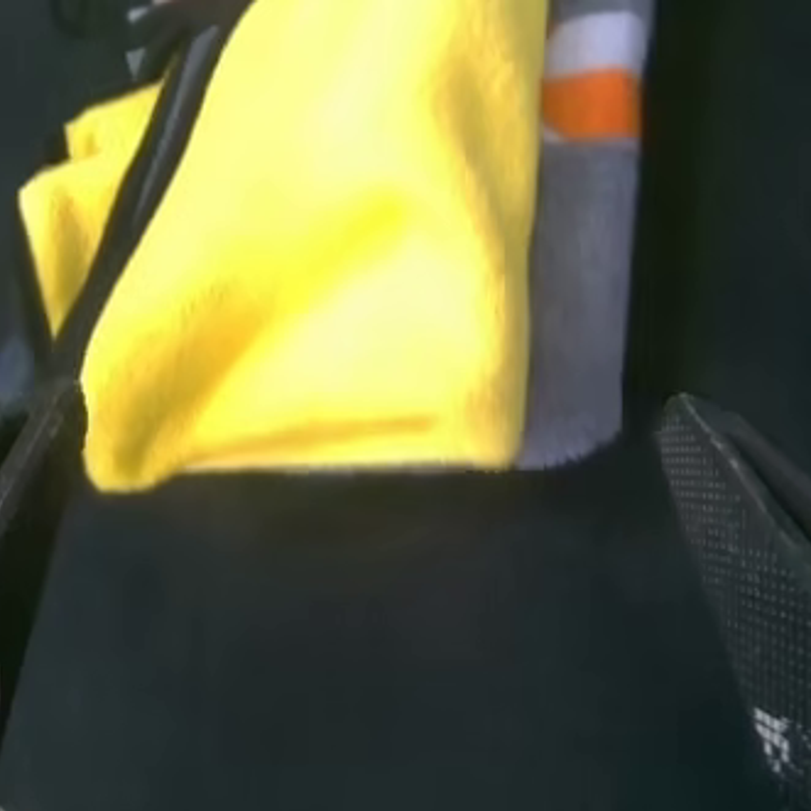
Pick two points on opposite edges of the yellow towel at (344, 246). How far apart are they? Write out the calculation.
Real span ≈ 10.3 cm
Endpoints: (138, 246), (528, 246)
Apparent span = 528 - 138 = 390 px
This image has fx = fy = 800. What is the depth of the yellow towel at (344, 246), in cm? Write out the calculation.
Distance = focal length × real span / apparent span = 800 × 10.3 / 390 = 21.1 cm
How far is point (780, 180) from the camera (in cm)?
22.7
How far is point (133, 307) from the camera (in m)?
0.215
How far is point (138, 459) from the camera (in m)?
0.236
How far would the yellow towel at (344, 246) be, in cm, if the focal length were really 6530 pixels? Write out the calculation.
Distance = focal length × real span / apparent span = 6530 × 10.3 / 390 = 172.5 cm
